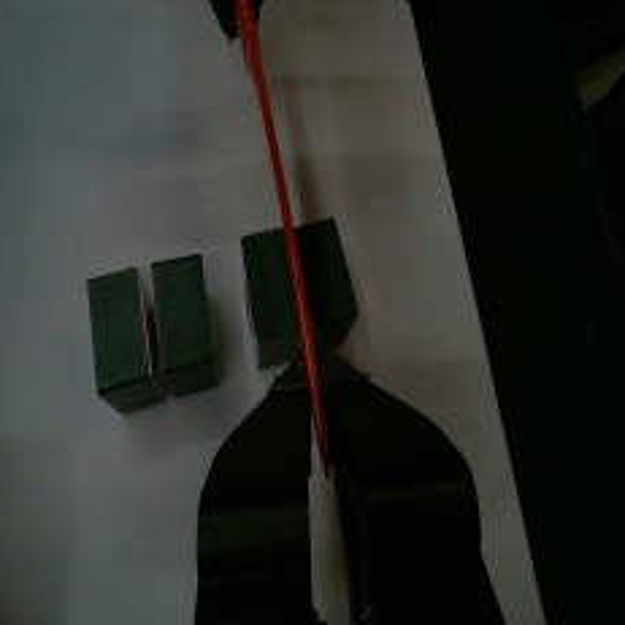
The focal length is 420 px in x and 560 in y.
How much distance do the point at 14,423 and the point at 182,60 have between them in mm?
151

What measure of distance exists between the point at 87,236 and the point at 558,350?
0.224m

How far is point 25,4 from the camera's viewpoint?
213 mm

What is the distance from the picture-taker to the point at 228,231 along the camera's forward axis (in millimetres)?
195

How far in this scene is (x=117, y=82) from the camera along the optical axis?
0.681 feet

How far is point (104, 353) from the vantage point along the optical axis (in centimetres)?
14.5

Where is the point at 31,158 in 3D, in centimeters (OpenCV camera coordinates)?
(-13.3, -5.5, 19.2)

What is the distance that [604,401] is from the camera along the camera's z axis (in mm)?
196

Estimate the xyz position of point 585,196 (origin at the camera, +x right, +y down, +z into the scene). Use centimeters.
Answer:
(14.8, -4.7, 22.5)

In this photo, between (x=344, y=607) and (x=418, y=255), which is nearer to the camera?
(x=344, y=607)

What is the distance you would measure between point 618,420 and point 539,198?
90 mm

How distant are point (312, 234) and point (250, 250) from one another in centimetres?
2.4

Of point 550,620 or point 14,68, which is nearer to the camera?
point 550,620

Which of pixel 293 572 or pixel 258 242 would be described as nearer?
pixel 293 572

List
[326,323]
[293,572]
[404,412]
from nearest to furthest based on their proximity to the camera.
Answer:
1. [293,572]
2. [404,412]
3. [326,323]

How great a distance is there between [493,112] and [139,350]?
206mm

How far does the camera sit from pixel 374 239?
0.203 meters

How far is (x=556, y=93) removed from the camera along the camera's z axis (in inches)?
9.48

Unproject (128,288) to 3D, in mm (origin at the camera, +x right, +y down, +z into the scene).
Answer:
(-68, -7, 152)

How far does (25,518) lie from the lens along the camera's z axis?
156mm

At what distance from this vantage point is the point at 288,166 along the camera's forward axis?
0.680 feet

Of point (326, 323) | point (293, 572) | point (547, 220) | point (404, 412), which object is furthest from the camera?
point (547, 220)

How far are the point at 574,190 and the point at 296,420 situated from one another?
207mm
